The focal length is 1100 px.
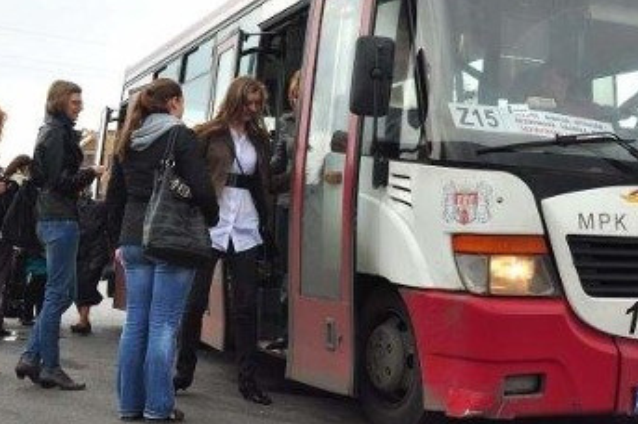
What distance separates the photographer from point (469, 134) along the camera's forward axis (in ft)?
17.5

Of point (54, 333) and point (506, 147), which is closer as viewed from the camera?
point (506, 147)

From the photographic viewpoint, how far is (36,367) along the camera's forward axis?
734cm

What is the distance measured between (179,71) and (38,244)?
360 cm

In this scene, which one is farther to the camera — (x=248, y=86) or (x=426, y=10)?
(x=248, y=86)

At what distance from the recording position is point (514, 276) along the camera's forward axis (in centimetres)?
524

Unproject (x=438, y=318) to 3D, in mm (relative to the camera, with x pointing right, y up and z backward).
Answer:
(573, -513, -5295)

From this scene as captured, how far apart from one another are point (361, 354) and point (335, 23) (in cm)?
195

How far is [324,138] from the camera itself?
6.40m

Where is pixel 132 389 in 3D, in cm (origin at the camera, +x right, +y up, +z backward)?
(-103, -98, -617)

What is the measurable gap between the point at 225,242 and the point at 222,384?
62.9 inches

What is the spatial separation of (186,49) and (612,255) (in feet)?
19.9

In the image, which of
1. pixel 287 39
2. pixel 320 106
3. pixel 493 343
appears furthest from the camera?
pixel 287 39

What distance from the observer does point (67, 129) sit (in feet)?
23.8

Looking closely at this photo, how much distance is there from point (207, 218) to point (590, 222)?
6.84 ft

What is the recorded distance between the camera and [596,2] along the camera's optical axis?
5.96 meters

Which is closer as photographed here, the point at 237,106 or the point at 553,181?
the point at 553,181

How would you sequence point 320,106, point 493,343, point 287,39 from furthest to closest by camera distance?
point 287,39 → point 320,106 → point 493,343

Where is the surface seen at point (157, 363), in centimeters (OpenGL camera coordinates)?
(-89, -83, -610)

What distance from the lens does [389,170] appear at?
5.66m

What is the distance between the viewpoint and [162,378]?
19.9 ft

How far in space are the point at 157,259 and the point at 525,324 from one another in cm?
206

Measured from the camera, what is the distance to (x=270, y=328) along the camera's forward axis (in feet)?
24.6
